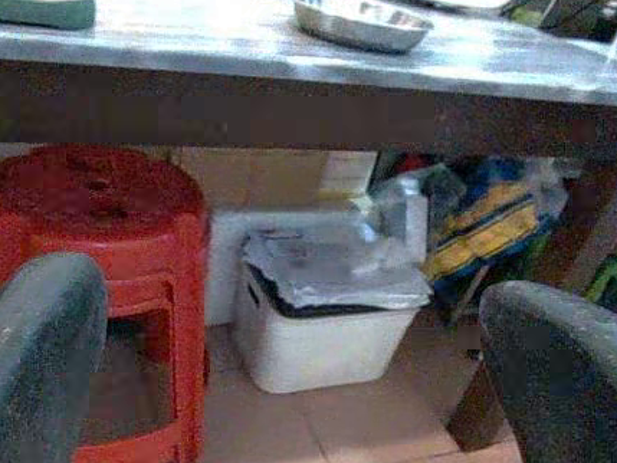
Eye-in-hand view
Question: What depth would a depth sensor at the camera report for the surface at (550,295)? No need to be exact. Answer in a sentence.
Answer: The camera is separated from the surface at (550,295) by 91 millimeters.

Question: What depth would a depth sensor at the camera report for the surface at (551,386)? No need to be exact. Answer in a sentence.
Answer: The camera is separated from the surface at (551,386) by 83 millimeters.

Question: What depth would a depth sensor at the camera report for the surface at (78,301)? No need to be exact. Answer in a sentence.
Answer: The camera is separated from the surface at (78,301) by 82 millimeters.

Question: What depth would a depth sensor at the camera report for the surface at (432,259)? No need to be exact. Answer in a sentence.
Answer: The camera is separated from the surface at (432,259) by 1265 millimeters.

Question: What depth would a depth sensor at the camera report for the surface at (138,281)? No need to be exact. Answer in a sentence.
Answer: The camera is separated from the surface at (138,281) by 704 millimeters.

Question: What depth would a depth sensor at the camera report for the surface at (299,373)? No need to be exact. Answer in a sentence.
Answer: The camera is separated from the surface at (299,373) by 1132 millimeters.

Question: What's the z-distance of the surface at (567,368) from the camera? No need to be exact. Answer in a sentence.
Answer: Relative to the camera, the surface at (567,368) sits at a depth of 79 millimeters.

